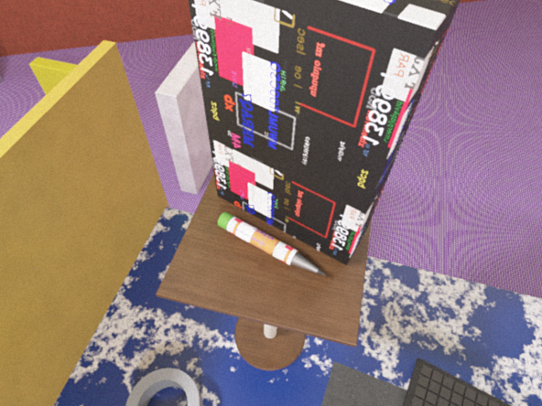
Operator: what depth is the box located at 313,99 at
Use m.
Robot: 0.29 meters.
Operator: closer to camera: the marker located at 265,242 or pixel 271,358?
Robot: The marker located at 265,242.
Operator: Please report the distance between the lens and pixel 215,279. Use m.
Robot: 0.41 meters.
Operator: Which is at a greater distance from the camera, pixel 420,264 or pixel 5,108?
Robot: Pixel 5,108.
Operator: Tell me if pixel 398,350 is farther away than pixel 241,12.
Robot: Yep.
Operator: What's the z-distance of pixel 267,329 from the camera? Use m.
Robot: 0.65 meters.
